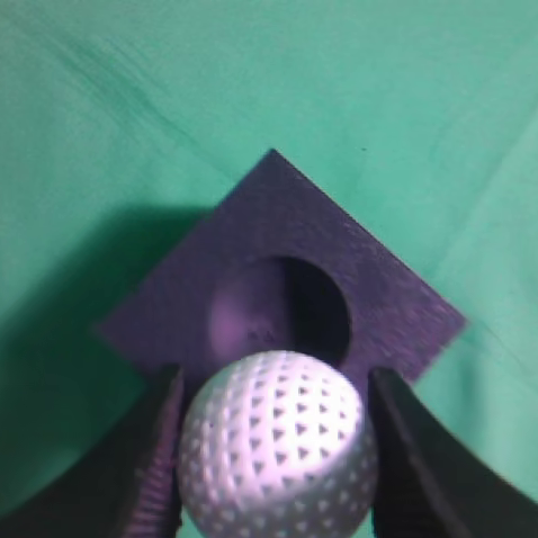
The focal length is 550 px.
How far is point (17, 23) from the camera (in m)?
0.288
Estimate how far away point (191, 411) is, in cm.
10.3
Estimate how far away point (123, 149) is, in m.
0.271
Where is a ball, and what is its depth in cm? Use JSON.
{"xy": [279, 448], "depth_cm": 9.4}
